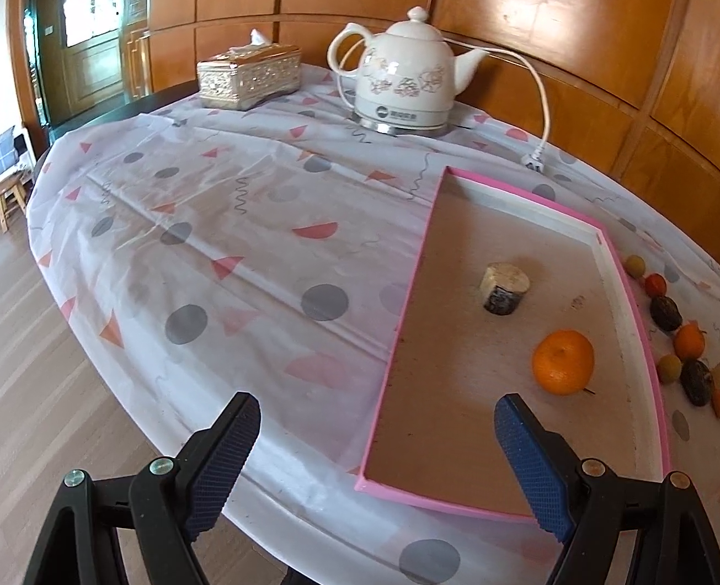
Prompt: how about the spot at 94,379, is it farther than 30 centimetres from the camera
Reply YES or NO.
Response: YES

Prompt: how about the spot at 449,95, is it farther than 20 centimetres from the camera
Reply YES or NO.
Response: YES

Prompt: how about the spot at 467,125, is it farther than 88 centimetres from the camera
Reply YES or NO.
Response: NO

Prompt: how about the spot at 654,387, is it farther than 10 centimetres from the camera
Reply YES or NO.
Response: YES

